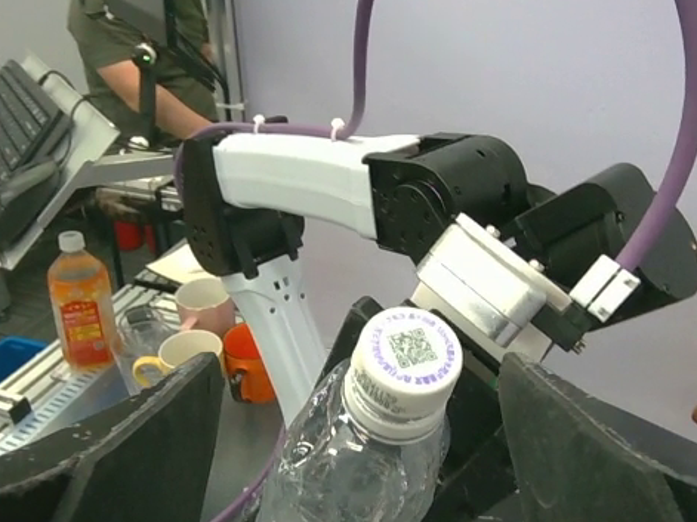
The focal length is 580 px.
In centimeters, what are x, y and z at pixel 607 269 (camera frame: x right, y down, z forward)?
(8.6, 0.3, 19.0)

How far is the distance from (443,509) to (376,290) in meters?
0.61

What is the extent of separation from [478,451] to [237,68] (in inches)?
24.94

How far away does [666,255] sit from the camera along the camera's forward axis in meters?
0.25

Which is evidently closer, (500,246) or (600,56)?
(500,246)

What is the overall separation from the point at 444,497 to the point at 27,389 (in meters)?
0.79

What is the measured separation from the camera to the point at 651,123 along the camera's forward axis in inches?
23.96

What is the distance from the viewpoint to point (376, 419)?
0.16 meters

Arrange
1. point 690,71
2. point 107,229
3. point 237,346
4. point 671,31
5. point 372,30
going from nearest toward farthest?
1. point 690,71
2. point 671,31
3. point 372,30
4. point 237,346
5. point 107,229

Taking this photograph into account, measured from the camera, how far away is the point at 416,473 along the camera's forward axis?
0.592ft

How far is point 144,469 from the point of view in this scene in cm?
9.6

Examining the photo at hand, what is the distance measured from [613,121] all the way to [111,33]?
115.0cm

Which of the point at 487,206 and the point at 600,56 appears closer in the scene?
the point at 487,206

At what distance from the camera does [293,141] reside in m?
0.41

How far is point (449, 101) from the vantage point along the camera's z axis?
679mm

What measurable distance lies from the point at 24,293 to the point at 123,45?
1.53m

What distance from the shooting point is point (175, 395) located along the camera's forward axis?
0.11 metres

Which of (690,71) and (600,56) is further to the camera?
(600,56)

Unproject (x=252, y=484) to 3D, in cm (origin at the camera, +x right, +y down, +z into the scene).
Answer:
(-11.6, 27.0, 69.0)

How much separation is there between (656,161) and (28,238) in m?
0.66

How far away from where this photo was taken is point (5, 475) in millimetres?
73

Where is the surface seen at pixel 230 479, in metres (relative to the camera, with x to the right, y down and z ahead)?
(-0.145, 0.268, 0.700)

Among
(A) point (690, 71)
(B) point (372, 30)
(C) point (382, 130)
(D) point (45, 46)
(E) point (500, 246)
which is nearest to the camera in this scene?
(A) point (690, 71)
